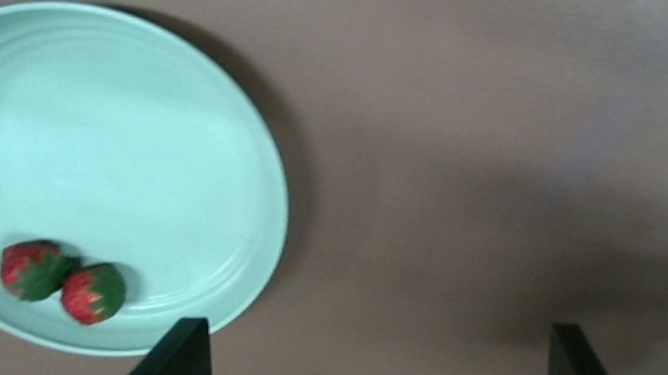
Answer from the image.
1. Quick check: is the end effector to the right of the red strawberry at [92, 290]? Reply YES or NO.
YES
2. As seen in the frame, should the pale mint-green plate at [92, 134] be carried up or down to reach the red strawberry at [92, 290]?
Down
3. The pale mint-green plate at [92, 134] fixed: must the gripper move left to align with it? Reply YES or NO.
YES
